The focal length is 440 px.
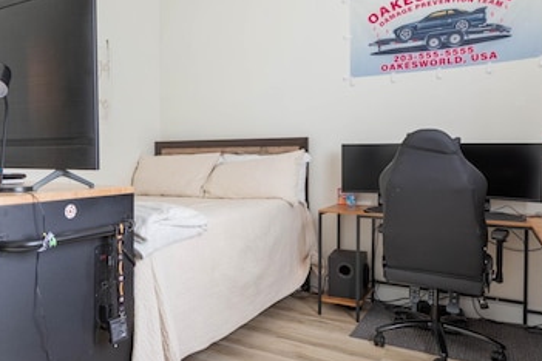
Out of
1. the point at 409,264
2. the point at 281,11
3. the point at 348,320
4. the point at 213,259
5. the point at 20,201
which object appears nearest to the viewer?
the point at 20,201

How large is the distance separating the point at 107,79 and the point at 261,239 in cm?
186

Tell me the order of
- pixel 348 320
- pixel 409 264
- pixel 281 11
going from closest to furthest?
pixel 409 264 → pixel 348 320 → pixel 281 11

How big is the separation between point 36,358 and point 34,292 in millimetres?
193

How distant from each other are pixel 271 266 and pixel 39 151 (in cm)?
161

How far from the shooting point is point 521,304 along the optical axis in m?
2.99

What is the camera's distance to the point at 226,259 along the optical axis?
214 centimetres

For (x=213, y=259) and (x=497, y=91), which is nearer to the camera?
(x=213, y=259)

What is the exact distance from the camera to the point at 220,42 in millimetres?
3712

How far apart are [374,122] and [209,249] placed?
1.77m

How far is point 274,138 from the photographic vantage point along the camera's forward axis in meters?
3.51

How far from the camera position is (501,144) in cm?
286

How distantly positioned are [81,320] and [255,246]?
124 centimetres

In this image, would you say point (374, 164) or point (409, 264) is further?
point (374, 164)

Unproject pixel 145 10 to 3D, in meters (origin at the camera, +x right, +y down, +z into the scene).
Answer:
(-1.14, -1.55, 3.77)

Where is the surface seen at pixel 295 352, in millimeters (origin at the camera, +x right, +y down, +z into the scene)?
(105, 882, 2376)

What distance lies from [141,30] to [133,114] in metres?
0.78

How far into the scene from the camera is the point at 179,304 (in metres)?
1.78

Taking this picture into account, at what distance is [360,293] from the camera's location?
9.70ft

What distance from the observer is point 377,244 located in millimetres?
3297

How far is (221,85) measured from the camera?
3728mm

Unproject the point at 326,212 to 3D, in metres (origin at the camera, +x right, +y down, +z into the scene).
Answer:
(0.33, 0.19, 2.91)
